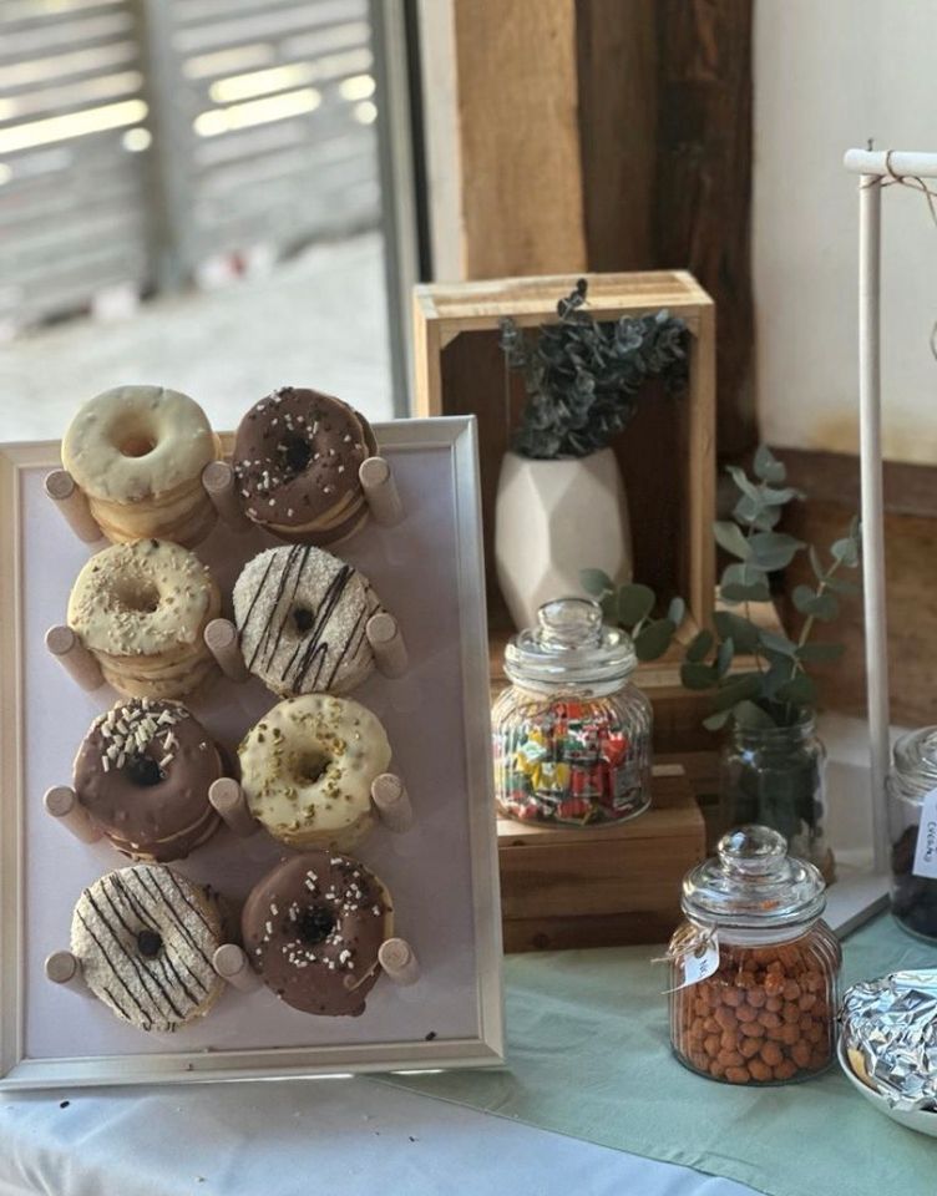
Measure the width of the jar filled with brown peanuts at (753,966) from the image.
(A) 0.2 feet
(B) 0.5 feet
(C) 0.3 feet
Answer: C
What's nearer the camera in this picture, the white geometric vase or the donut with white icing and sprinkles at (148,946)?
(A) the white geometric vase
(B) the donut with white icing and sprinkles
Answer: B
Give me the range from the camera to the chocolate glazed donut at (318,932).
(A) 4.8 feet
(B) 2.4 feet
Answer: A
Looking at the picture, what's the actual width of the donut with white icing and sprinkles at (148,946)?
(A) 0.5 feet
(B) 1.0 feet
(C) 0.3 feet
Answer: C
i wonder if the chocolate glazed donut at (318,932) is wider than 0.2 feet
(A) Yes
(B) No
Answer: A
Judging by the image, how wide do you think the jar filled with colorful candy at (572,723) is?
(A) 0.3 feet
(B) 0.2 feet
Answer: A
